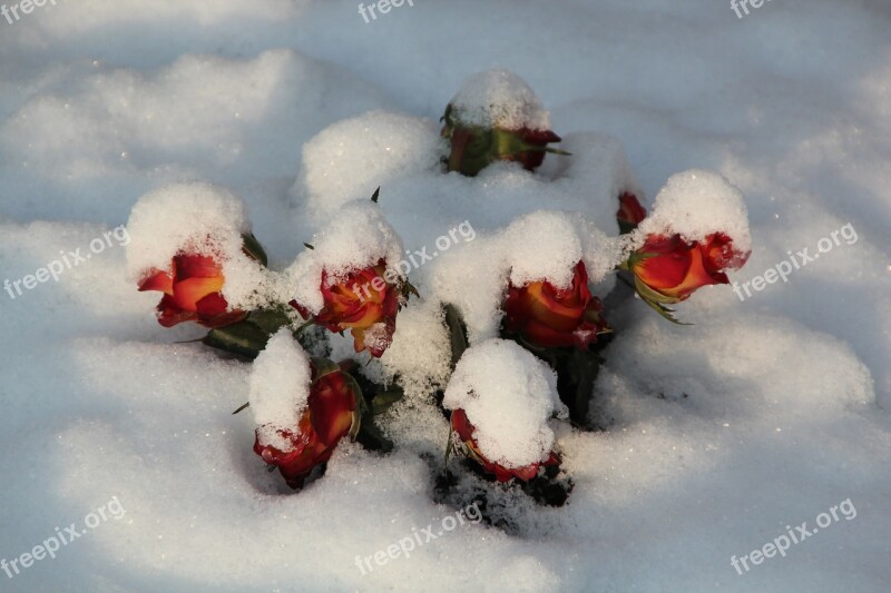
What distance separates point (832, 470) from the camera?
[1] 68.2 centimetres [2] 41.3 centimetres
1

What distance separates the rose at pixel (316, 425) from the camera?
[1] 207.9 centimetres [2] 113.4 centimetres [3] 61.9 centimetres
3

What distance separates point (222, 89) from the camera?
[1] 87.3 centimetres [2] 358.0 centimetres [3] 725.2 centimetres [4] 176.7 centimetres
1

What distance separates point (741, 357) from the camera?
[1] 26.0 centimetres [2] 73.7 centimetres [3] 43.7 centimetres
2

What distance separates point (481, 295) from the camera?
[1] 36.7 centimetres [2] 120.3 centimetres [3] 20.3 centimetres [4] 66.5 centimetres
4

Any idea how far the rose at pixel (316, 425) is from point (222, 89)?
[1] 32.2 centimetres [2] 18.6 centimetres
1

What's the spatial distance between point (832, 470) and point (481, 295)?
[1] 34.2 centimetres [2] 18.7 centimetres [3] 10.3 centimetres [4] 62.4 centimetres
2

